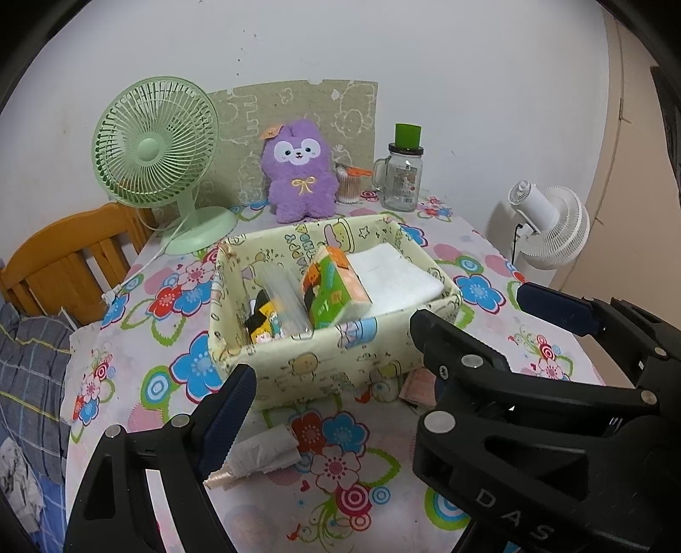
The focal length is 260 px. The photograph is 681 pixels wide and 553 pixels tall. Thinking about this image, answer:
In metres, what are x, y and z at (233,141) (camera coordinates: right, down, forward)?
(-0.240, -0.343, 0.462)

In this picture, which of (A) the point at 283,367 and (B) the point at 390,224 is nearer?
(A) the point at 283,367

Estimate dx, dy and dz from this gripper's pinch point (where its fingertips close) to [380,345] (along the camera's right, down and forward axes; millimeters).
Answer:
(28, 1, 60)

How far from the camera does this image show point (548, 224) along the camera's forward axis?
0.573 m

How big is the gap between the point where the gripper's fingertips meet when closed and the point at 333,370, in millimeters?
66

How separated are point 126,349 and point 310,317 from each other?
269 mm

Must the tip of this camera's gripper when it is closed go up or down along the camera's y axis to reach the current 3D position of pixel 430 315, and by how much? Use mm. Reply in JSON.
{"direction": "up", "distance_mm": 27}

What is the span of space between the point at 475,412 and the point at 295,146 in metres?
0.516

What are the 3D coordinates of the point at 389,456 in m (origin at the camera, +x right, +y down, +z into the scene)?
(0.040, 0.136, 0.192)

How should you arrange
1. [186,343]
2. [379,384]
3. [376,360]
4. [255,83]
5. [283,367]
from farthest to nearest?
[255,83]
[186,343]
[379,384]
[376,360]
[283,367]

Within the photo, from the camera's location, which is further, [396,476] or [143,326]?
[143,326]

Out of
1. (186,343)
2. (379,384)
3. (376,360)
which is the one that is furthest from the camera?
(186,343)

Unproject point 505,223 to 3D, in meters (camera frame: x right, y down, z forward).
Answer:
(0.595, -0.270, 0.801)

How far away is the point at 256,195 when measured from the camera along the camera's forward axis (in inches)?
22.21

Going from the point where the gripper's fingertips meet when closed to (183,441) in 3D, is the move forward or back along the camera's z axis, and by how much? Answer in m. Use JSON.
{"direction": "back", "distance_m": 0.070}

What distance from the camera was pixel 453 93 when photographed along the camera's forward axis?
0.472 metres

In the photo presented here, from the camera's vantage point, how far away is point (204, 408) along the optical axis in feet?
0.254

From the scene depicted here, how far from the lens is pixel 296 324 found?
225 mm

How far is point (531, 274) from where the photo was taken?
3.378 ft

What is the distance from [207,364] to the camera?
0.837 ft

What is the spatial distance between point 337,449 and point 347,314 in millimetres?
118

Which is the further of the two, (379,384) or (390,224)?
(390,224)

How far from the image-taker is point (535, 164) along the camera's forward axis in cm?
65.2

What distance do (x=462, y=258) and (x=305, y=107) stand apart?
1.471 feet

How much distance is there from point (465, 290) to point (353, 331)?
0.245 metres

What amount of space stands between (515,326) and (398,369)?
19.4cm

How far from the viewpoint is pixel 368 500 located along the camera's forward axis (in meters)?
0.163
